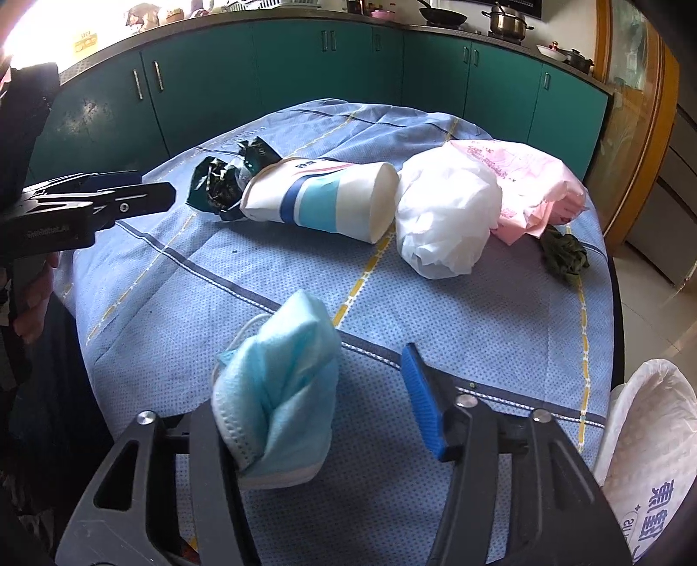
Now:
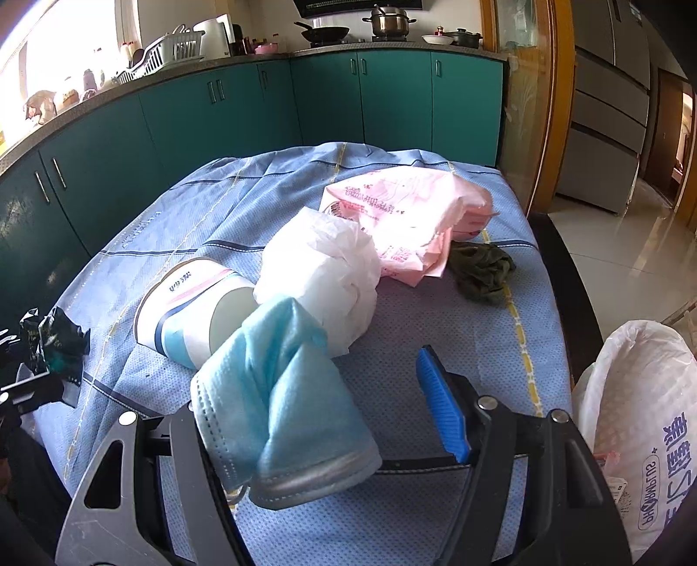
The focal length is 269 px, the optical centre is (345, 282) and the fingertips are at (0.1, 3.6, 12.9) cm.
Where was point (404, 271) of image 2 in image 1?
[509, 225]
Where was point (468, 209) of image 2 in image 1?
[569, 194]
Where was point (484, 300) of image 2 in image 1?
[561, 277]
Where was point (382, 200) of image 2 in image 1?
[499, 165]
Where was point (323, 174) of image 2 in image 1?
[436, 137]
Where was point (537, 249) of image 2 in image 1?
[607, 261]
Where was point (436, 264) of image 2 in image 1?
[536, 227]
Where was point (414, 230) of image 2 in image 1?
[521, 197]
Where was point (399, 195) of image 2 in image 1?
[514, 165]
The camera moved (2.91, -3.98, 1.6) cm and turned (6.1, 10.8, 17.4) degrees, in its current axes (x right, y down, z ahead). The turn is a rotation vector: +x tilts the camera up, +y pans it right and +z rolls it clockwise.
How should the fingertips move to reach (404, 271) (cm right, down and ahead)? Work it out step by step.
Same point in image 1: (509, 225)
Lens distortion: too large to triangulate
Depth: about 15.8 cm
Right of the camera = (x - centre x) * depth / focal length = (404 - 345) * 15.8 / 269 = 3.5 cm
Down from the camera = (y - centre y) * depth / focal length = (271 - 282) * 15.8 / 269 = -0.6 cm
Offset = (right, down, depth) - fingertips = (3.5, -0.6, 15.8) - (0.1, 3.6, 12.9) = (3.4, -4.2, 2.9) cm
Between the fingers? no
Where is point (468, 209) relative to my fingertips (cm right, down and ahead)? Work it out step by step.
Same point in image 1: (569, 194)
Lens distortion: too large to triangulate
Depth: about 13.9 cm
Right of the camera: about 7.1 cm
Down from the camera: about -4.2 cm
Offset = (right, down, depth) - fingertips = (7.1, -4.2, 13.9) - (0.1, 3.6, 12.9) = (7.0, -7.8, 1.0) cm
Between the fingers? no
